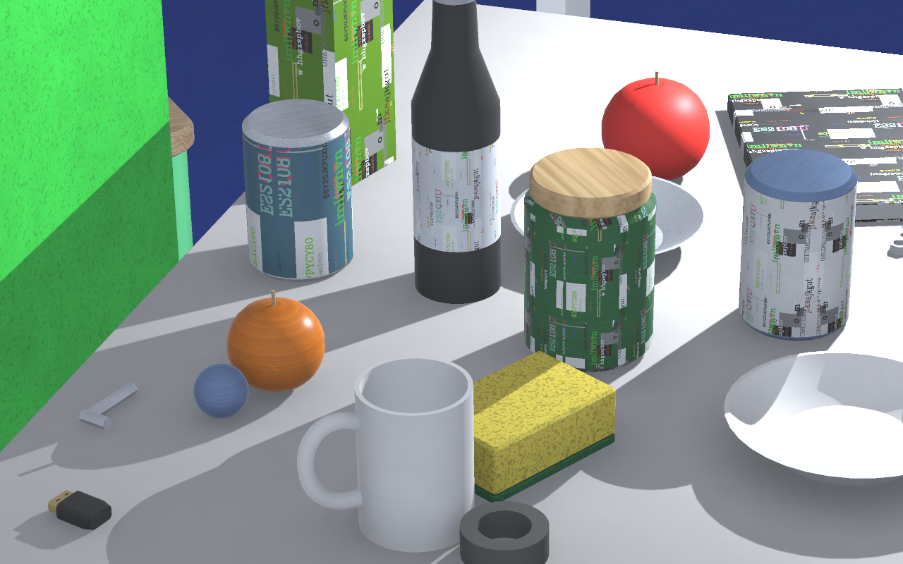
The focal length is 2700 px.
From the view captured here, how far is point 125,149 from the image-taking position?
2421 millimetres

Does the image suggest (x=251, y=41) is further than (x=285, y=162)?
Yes

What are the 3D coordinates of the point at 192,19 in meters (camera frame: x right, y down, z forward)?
(-0.430, -0.437, 4.490)

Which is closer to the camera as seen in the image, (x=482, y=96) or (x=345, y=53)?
(x=482, y=96)

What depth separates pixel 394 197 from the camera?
199.7 cm

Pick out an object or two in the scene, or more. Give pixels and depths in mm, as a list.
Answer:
- book [834,131]: 2054 mm

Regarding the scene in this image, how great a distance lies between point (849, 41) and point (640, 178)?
271.7cm

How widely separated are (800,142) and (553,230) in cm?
38.3

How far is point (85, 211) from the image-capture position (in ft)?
7.742

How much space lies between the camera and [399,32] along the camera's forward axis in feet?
7.467

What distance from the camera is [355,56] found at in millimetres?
1971

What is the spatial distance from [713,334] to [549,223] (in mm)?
161

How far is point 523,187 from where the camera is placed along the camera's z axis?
2.009m

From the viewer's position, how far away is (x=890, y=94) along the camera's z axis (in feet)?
6.933

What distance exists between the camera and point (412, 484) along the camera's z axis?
1558 millimetres

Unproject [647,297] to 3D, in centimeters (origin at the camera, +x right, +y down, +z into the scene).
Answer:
(12.7, 1.0, 175.5)

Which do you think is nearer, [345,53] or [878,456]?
[878,456]

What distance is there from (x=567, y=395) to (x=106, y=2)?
2.738ft
